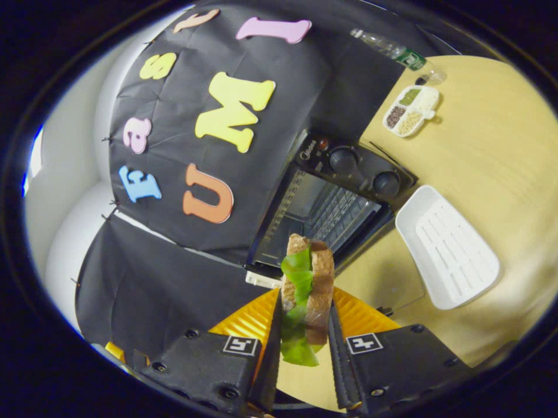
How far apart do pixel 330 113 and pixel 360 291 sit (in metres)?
0.619

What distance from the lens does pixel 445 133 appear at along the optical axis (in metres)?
0.178

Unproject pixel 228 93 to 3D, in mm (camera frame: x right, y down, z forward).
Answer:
(-208, -503, 570)

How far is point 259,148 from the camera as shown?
0.700m

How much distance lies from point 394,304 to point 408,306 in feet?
0.079

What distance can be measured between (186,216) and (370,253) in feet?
3.218

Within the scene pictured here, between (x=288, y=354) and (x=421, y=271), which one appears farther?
(x=421, y=271)

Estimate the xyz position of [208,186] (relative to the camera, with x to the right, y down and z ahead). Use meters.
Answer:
(-0.333, -0.123, 0.838)

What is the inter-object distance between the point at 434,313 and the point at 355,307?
118 mm

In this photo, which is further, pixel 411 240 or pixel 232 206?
pixel 232 206

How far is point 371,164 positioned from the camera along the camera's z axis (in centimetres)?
21.0

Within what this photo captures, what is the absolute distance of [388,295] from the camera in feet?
0.613

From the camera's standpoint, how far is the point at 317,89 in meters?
0.512

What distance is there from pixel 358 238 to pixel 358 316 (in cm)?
21.5

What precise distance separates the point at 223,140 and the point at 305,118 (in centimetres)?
34.0

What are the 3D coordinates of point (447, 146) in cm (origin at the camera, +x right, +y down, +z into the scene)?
(24.4, -10.9, 17.5)

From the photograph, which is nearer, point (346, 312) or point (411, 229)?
point (346, 312)

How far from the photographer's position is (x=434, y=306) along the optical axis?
0.111 meters

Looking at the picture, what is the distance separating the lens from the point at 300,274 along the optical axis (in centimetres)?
10.9

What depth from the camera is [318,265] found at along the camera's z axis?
0.110m

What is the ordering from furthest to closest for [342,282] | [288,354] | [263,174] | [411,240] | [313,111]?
[263,174], [313,111], [342,282], [411,240], [288,354]

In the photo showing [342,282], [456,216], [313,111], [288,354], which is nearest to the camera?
[288,354]

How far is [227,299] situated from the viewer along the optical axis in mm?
887
